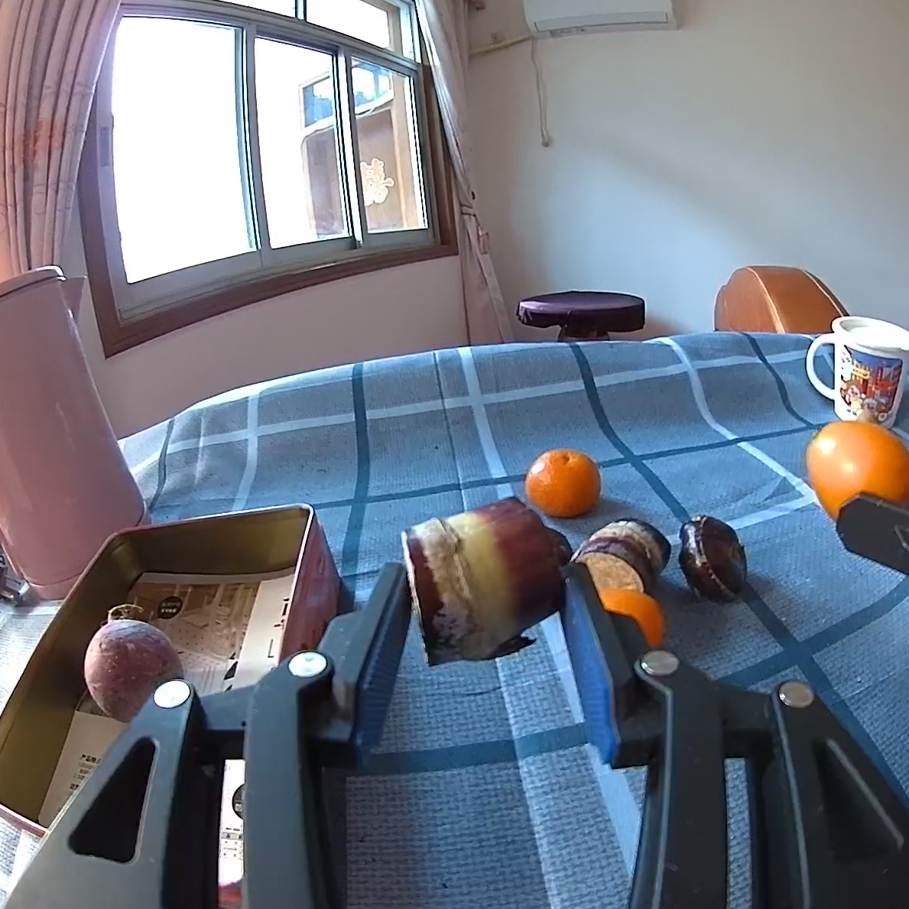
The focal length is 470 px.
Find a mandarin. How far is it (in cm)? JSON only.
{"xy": [563, 482], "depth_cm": 28.4}
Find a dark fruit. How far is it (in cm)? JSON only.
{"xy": [712, 558], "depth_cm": 20.2}
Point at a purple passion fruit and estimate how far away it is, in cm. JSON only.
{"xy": [131, 669], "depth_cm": 13.9}
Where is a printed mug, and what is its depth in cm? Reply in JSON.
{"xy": [865, 378], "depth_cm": 33.5}
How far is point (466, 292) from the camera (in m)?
2.380
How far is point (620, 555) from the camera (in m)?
0.202
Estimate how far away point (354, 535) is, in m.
0.293
